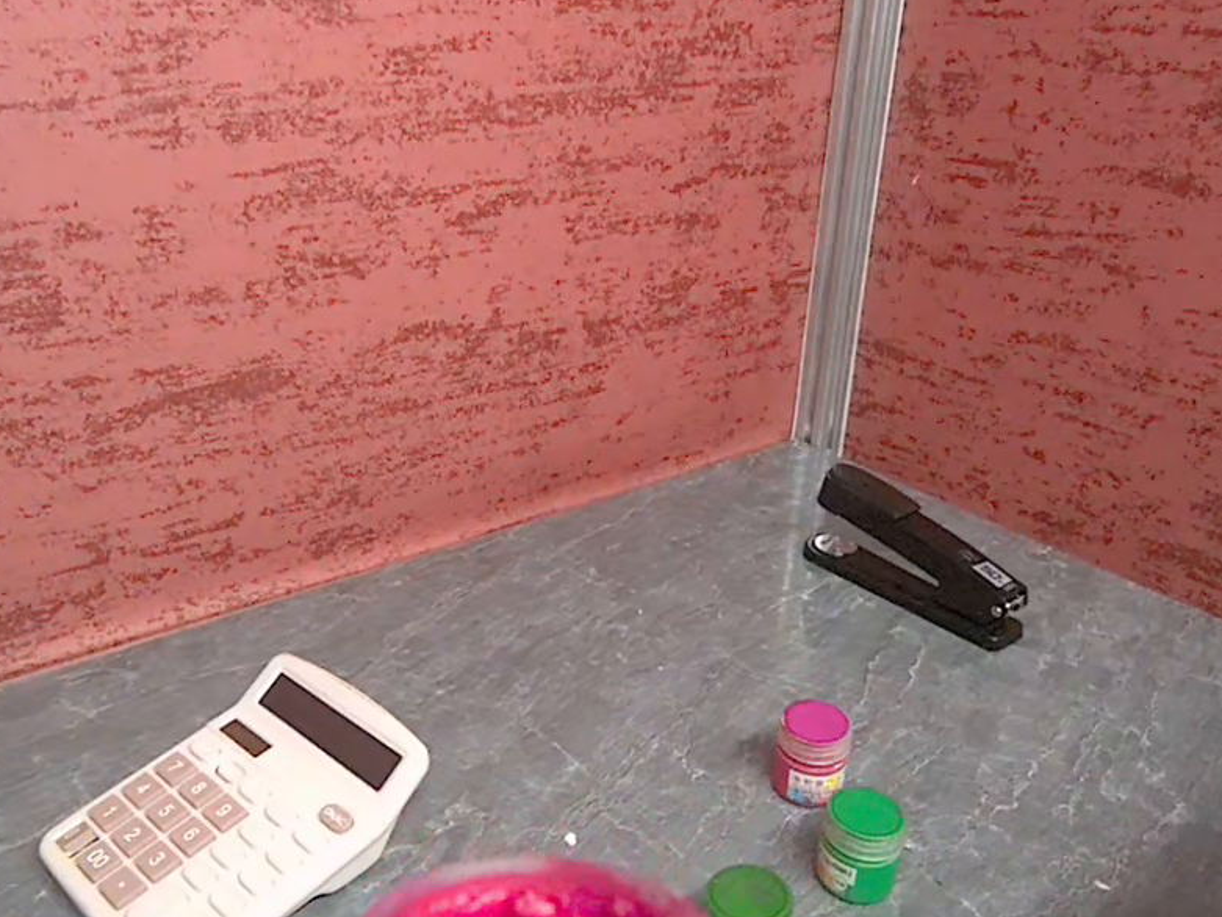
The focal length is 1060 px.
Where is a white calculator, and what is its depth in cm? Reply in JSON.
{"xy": [255, 817], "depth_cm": 46.5}
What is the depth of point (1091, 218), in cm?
72.5
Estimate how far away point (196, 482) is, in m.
0.654
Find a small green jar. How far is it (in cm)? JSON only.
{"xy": [745, 902], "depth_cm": 40.4}
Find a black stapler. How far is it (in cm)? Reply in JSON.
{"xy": [955, 589], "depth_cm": 63.6}
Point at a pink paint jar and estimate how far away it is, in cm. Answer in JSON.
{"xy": [808, 751], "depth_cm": 49.5}
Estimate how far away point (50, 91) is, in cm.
53.4
